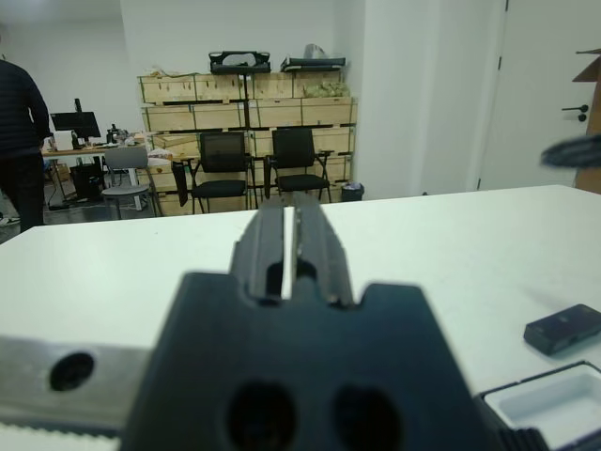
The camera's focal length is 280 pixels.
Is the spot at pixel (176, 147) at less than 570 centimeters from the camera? Yes.
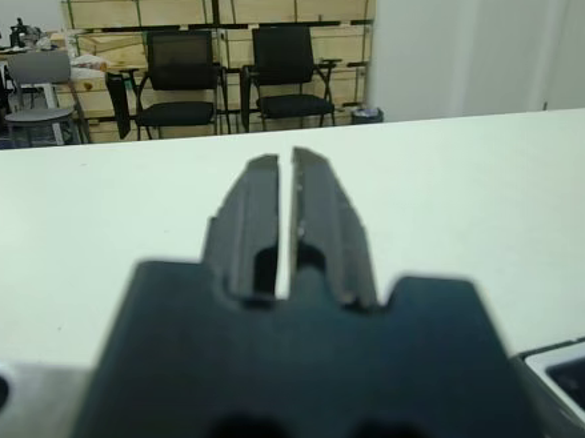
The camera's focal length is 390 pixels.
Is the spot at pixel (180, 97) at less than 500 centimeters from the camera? Yes.
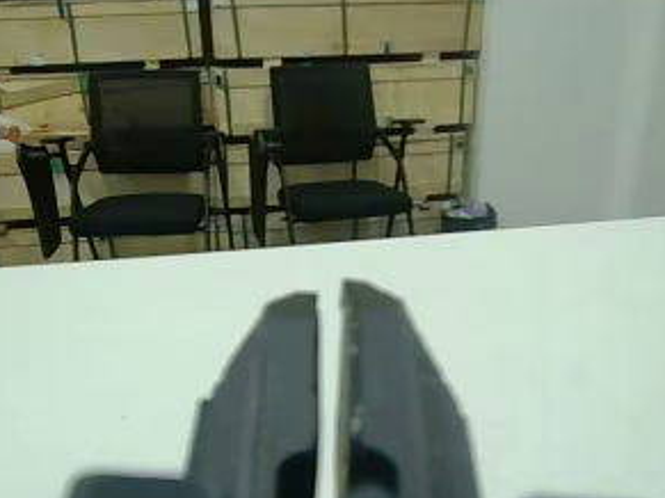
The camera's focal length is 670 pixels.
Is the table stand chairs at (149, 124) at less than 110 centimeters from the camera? No.
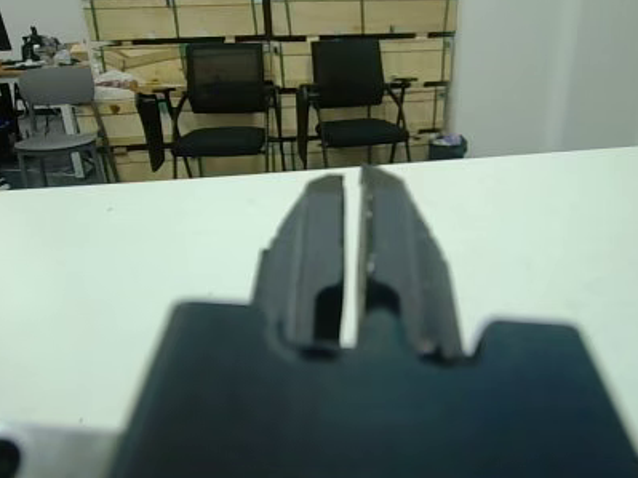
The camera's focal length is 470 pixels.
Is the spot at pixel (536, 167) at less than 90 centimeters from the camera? Yes.
